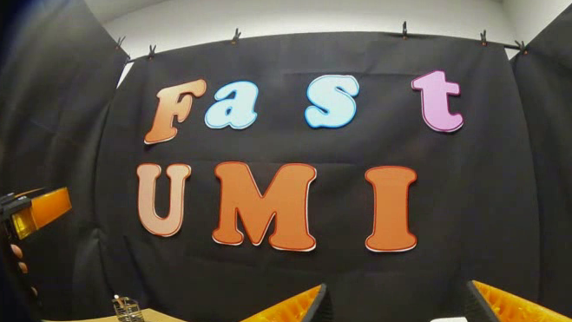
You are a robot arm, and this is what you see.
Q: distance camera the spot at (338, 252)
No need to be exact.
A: Roughly 789 millimetres.
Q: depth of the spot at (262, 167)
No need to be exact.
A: 891 millimetres, roughly.
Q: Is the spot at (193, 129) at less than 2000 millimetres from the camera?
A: yep
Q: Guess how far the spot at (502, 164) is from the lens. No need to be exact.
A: The spot at (502, 164) sits about 740 millimetres away.
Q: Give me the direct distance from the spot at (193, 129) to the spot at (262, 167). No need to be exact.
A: About 339 millimetres apart.
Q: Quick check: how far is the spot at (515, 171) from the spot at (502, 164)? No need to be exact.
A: Just about 59 millimetres.
